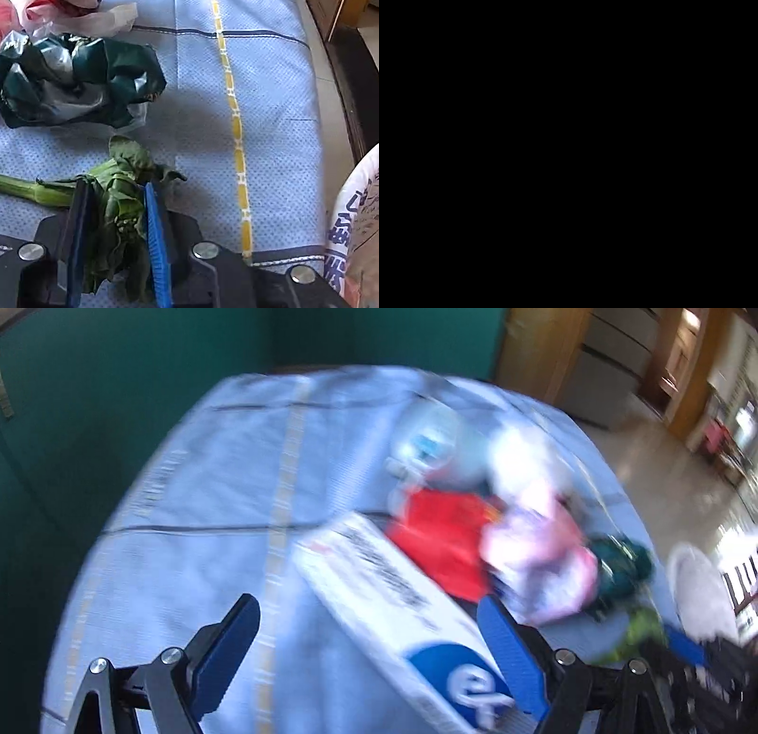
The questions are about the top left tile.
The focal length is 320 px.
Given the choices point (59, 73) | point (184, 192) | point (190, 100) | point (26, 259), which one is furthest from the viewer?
point (190, 100)

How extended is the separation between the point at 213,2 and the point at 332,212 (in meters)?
0.192

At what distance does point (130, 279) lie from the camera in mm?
116

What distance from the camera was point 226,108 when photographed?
18.7 centimetres

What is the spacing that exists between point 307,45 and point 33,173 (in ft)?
0.735

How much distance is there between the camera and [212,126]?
17.7 cm

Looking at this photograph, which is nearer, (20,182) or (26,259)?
(26,259)

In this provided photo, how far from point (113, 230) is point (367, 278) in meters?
0.375

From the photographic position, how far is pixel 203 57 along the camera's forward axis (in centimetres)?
21.0

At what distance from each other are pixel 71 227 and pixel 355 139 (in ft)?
3.033

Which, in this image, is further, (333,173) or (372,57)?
(372,57)

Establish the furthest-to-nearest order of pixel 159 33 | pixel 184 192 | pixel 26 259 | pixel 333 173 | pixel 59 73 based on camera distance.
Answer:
pixel 333 173 → pixel 159 33 → pixel 184 192 → pixel 59 73 → pixel 26 259

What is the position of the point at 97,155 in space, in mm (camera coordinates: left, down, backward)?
(46, 1, -156)

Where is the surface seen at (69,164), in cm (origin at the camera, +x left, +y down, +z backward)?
(5.9, 0.6, -15.1)

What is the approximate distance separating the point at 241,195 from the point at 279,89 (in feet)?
0.276

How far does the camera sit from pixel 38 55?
123 mm

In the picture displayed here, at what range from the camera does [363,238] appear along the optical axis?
291 mm

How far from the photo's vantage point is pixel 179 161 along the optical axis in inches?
6.36

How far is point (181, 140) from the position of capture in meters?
0.169

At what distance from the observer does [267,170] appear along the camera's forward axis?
16.6 centimetres

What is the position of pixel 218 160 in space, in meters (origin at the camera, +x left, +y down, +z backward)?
(-0.015, 0.003, -0.165)

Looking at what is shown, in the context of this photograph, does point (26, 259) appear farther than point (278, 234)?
No

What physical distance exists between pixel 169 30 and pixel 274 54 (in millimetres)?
81
